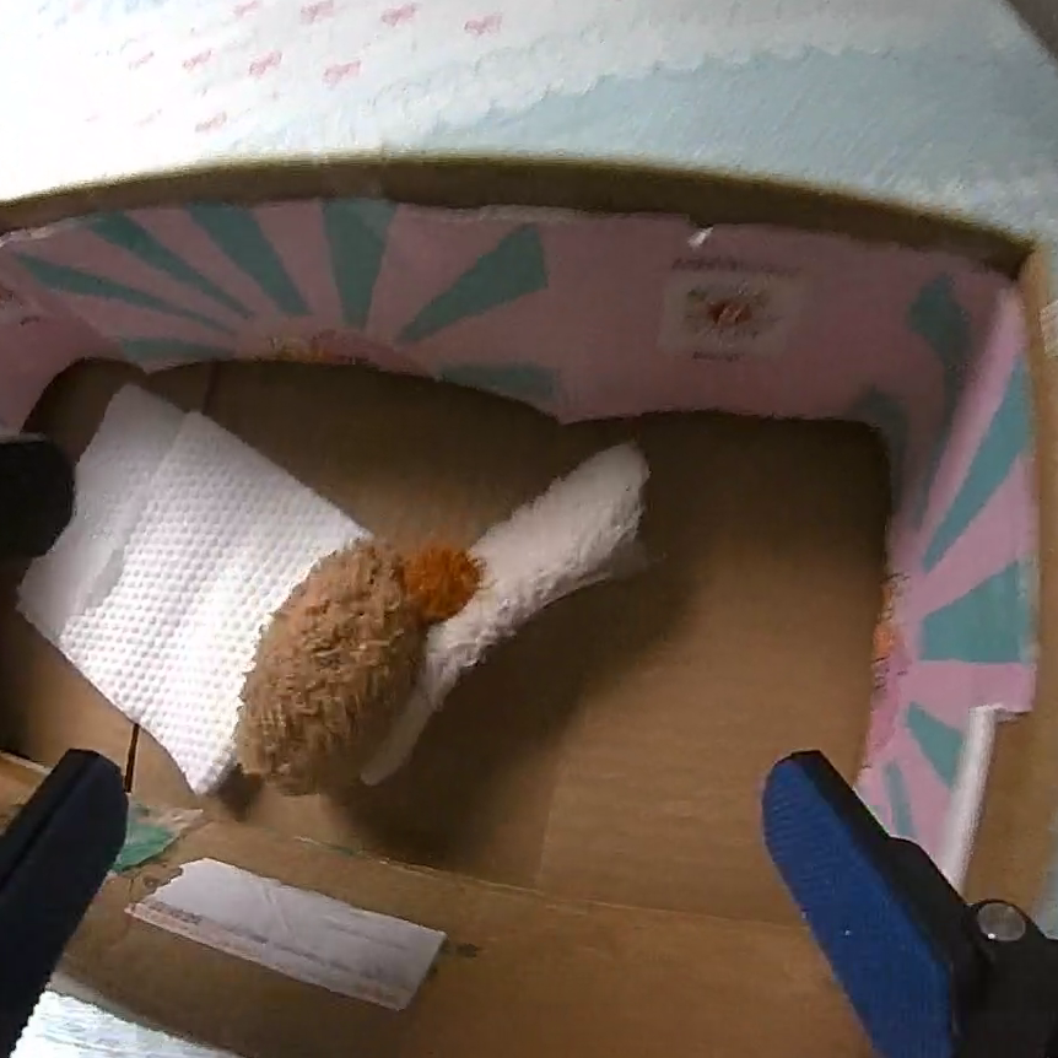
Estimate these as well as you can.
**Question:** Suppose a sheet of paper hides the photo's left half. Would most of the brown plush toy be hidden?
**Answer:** Yes

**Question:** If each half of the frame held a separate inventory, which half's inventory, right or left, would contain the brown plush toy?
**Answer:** Left

